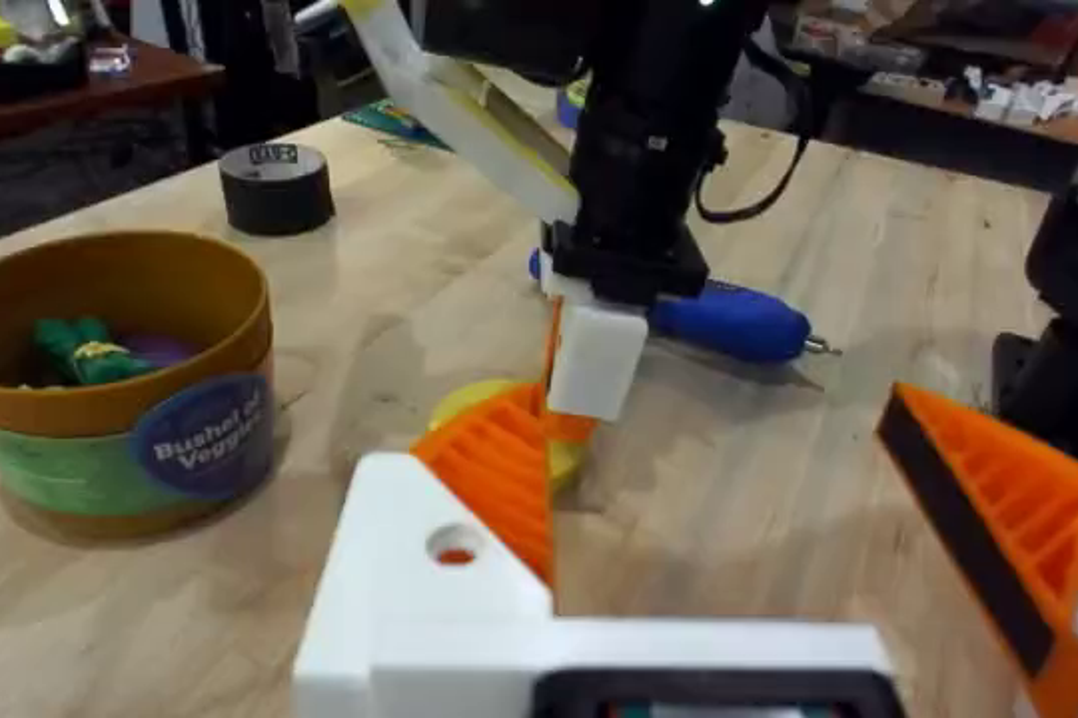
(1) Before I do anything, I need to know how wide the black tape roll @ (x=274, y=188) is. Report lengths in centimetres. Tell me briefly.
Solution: The real width of the black tape roll @ (x=274, y=188) is roughly 8.2 centimetres.
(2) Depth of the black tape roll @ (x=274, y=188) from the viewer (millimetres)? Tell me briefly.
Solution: The z-distance from the camera to the black tape roll @ (x=274, y=188) is 569 millimetres.
